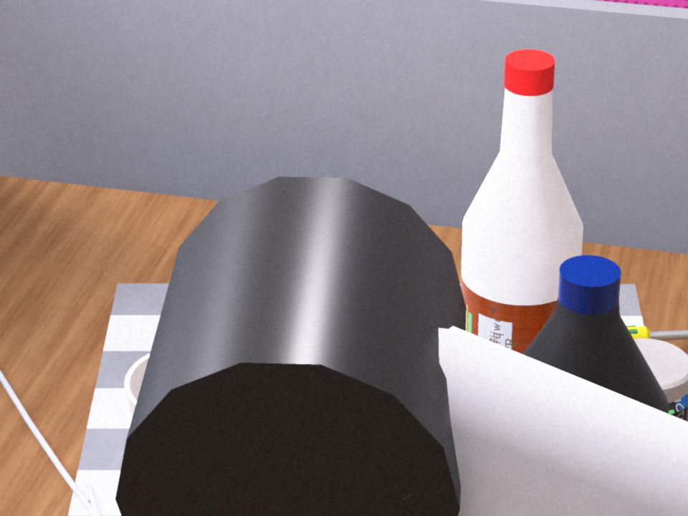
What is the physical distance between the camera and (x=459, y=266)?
1592mm

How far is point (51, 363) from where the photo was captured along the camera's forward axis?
1478 millimetres

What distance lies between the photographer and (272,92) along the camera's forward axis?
1.718m

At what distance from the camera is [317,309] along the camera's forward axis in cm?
61.3

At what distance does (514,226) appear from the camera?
4.066 feet

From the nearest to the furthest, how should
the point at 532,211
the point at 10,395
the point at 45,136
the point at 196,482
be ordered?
1. the point at 196,482
2. the point at 532,211
3. the point at 10,395
4. the point at 45,136

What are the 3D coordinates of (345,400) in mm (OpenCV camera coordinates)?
(1, 42, 594)

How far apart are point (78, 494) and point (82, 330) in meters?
0.209

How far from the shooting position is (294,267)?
63.5cm

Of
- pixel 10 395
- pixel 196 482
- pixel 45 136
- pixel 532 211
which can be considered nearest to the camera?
pixel 196 482

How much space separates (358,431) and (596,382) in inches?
15.90

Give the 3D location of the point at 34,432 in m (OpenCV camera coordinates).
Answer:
(-0.215, 0.121, 1.397)

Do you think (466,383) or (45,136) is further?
(45,136)

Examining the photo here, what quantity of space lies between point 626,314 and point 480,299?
0.288 meters

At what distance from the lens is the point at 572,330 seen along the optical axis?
98.6 cm

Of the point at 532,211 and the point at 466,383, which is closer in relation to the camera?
the point at 466,383

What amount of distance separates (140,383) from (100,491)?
105mm

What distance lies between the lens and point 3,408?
143.0cm

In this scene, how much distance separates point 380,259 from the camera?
2.136 feet

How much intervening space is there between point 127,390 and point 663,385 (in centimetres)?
33.2

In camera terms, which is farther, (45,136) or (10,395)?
(45,136)

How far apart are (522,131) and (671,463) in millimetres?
609

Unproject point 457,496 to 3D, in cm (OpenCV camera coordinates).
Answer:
(3.4, 7.2, 61.1)
